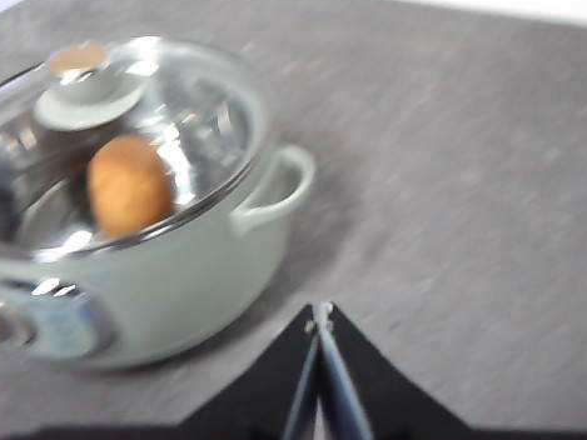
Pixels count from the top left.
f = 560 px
> Say which is more distant from the camera: the orange-brown potato @ <128, 184> or the pot @ <148, 274>.
The orange-brown potato
> More than 1000 mm between the camera and the lid @ <98, 155>?
No
> how far between the pot @ <148, 274> and the lid @ <98, 155>
Give it in mm.
132 mm
> Distance, the spot at pixel <34, 256> to the orange-brown potato @ <128, 184> in mm?
103 mm
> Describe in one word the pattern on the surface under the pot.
mottled
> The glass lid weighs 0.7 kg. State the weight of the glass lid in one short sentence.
The glass lid weighs 0.7 kg.
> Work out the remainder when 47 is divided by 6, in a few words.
The remainder is 5
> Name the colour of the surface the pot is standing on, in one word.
grey
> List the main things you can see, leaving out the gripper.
pot, glass lid, round orange-brown object, grey surface
